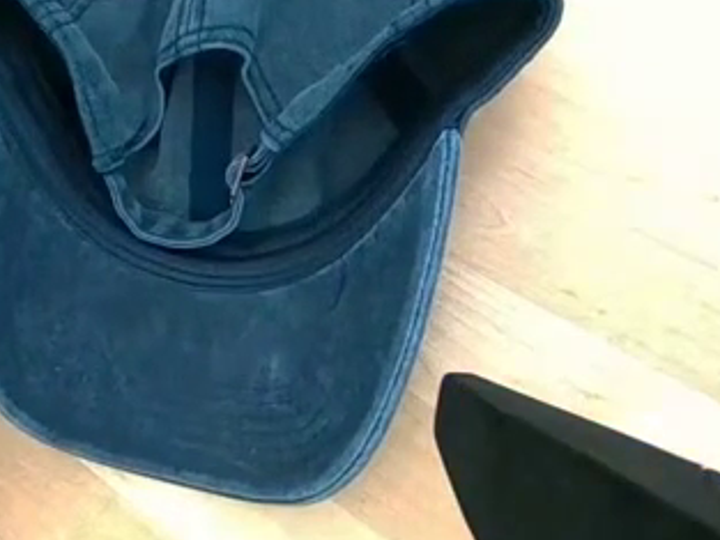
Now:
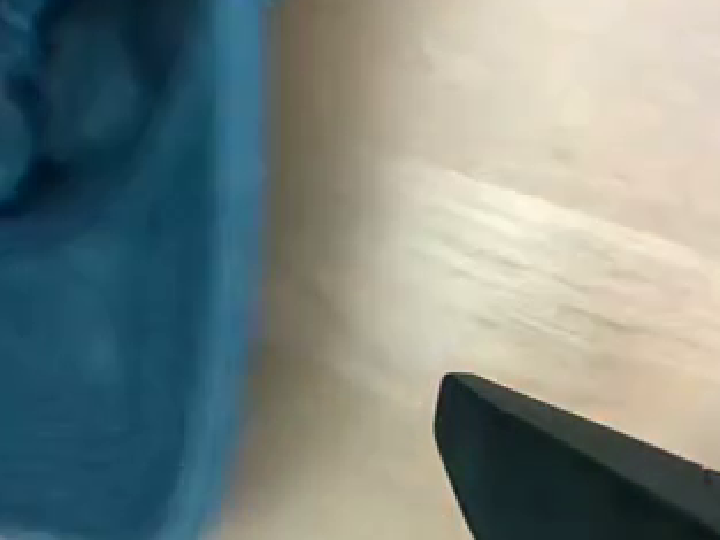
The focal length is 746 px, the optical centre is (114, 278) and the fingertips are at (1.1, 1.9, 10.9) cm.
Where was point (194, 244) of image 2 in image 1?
[363, 305]
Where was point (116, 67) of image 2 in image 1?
[307, 184]
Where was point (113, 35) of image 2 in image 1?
[310, 164]
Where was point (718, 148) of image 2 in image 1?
[653, 307]
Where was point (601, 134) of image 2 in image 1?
[590, 284]
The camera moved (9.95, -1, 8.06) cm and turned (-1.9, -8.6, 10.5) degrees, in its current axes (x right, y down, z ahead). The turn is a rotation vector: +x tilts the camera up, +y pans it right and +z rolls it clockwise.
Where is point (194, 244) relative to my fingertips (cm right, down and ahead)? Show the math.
Match in image 1: (363, 305)
Lens distortion: small
Corrected for the turn = (363, 305) rotated by (1.9, 8.6, -10.5) degrees = (493, 222)
Shift in x = 493 - 194 = 299 px
Pixels from centre = 493 - 114 = 379 px
Depth = (focal length * move right - pixels from centre * move ahead) / shift = (746 * 9.95 - 379 * 8.06) / 299 = (7422.7 - 3054.74) / 299 = 4367.96 / 299 = 14.6 cm
Right of the camera = (x - centre x) * depth / focal length = (194 - 114) * 14.6 / 746 = 1.6 cm
Down from the camera = (y - centre y) * depth / focal length = (244 - 278) * 14.6 / 746 = -0.7 cm
Offset = (right, down, depth) - fingertips = (1.6, -0.7, 14.6) - (1.1, 1.9, 10.9) = (0.5, -2.6, 3.7) cm
Between the fingers? no
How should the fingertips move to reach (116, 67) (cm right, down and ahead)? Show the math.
Match in image 1: (307, 184)
Lens distortion: small
Corrected for the turn = (307, 184) rotated by (1.9, 8.6, -10.5) degrees = (409, 107)
Shift in x = 409 - 116 = 293 px
Pixels from centre = 409 - 114 = 295 px
Depth = (focal length * move right - pixels from centre * move ahead) / shift = (746 * 9.95 - 295 * 8.06) / 293 = (7422.7 - 2377.7) / 293 = 5045 / 293 = 17.2 cm
Right of the camera = (x - centre x) * depth / focal length = (116 - 114) * 17.2 / 746 = 0.0 cm
Down from the camera = (y - centre y) * depth / focal length = (67 - 278) * 17.2 / 746 = -4.9 cm
Offset = (right, down, depth) - fingertips = (0.0, -4.9, 17.2) - (1.1, 1.9, 10.9) = (-1.1, -6.8, 6.3) cm
Between the fingers? no
